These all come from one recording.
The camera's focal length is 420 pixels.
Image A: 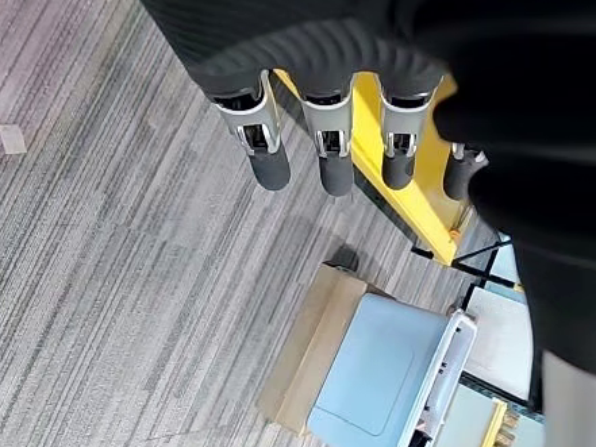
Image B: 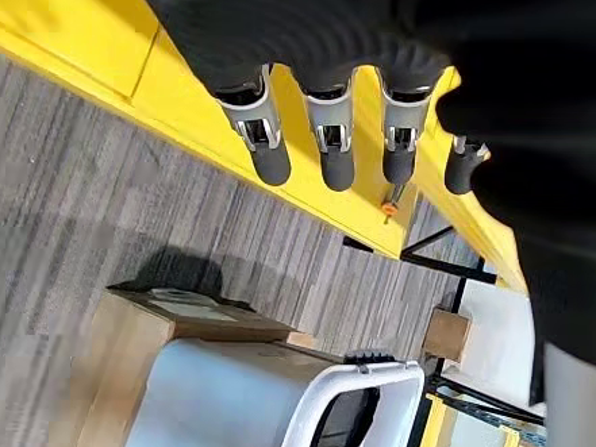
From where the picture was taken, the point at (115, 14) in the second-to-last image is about 60.9 centimetres away.
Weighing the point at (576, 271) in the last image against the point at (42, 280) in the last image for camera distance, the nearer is the point at (576, 271) in the last image.
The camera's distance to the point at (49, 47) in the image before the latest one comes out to 57.2 centimetres.
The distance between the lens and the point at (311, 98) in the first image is 13.3 centimetres.
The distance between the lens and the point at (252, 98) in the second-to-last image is 12.7 centimetres.
